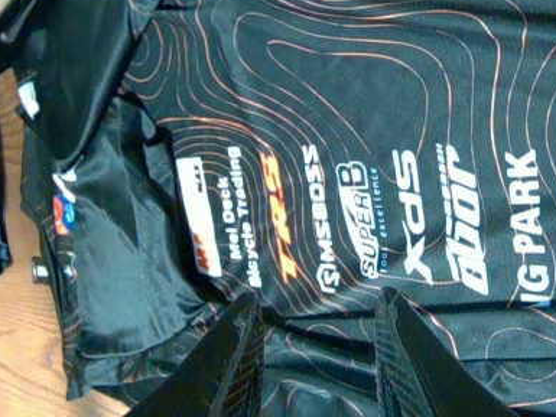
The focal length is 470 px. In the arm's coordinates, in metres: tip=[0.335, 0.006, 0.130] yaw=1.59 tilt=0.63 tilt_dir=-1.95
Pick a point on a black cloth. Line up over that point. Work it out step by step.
Black cloth: at (457, 84)
Where the gripper would land: (495, 182)
Offset right in the picture ≈ -0.020 m
Offset up in the picture ≈ 0.042 m
Picture right, in the arm's axes = (cos(yaw), sin(yaw)) = (cos(1.59), sin(1.59)) = (-0.019, 1.000)
Picture up, in the arm's axes = (-sin(yaw), cos(yaw)) = (-1.000, -0.019)
Move = offset right × picture right + offset up × picture up = -0.020 × (-0.019, 1.000) + 0.042 × (-1.000, -0.019) = (-0.042, -0.021) m
Target = tip + move = (0.335, 0.006) + (-0.042, -0.021) = (0.293, -0.015) m
Distance to move = √((-0.042)² + (-0.021)²) = 0.047 m
Lined up before the move (within 0.02 m)? 0.047 ≥ 0.02, so no
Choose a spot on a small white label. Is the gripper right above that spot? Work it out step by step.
Small white label: at (194, 188)
Where the gripper would land: (495, 182)
Offset right in the picture ≈ -0.202 m
Offset up in the picture ≈ -0.035 m
Picture right, in the arm's axes = (cos(yaw), sin(yaw)) = (cos(1.59), sin(1.59)) = (-0.019, 1.000)
Picture up, in the arm's axes = (-sin(yaw), cos(yaw)) = (-1.000, -0.019)
Move = offset right × picture right + offset up × picture up = -0.202 × (-0.019, 1.000) + (-0.035) × (-1.000, -0.019) = (0.039, -0.201) m
Target = tip + move = (0.335, 0.006) + (0.039, -0.201) = (0.374, -0.195) m
Distance to move = √(0.039² + (-0.201)²) = 0.205 m
Lined up (within 0.02 m)? 0.205 ≥ 0.02, so no
